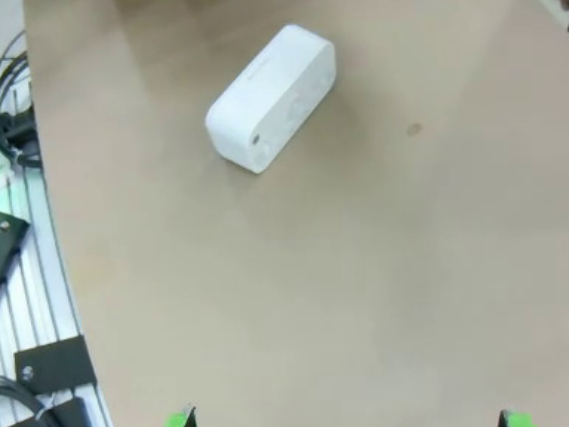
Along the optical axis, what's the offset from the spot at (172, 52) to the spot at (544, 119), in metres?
Approx. -0.096 m
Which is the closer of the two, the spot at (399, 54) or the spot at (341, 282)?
The spot at (341, 282)
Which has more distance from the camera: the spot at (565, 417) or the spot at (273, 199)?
The spot at (273, 199)
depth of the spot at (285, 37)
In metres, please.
Approx. 0.479 m
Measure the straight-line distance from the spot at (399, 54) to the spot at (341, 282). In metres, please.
Approx. 0.261 m
